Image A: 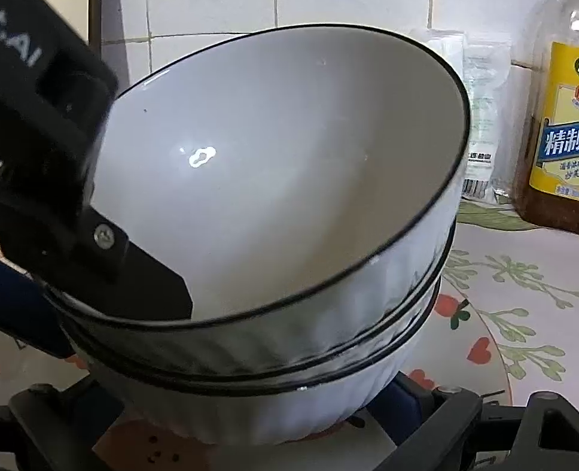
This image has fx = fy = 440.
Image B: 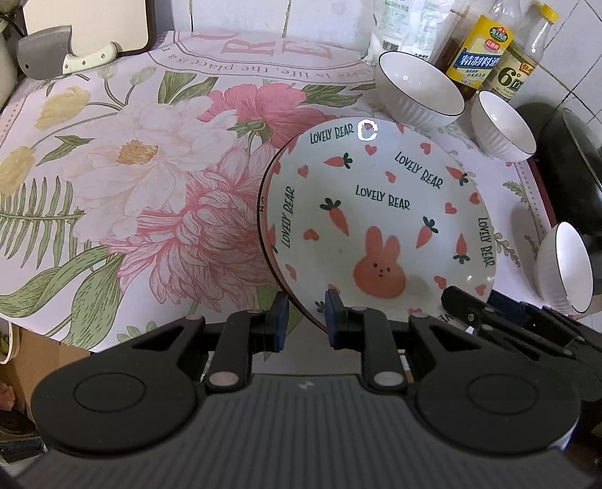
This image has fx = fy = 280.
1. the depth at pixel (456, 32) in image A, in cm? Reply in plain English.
About 35.8 centimeters from the camera.
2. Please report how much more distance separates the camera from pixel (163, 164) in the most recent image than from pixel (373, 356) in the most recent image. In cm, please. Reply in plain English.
Pixel (163, 164) in the most recent image is farther by 17.6 centimeters.
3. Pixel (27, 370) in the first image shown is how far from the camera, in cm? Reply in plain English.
The depth is 14.9 centimeters.
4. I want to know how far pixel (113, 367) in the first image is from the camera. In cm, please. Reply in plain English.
Looks like 8.7 centimeters.
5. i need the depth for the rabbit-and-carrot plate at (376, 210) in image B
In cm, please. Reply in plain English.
Roughly 23.4 centimeters from the viewpoint.
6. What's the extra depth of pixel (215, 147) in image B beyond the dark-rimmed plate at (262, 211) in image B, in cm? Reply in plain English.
My estimate is 8.5 centimeters.
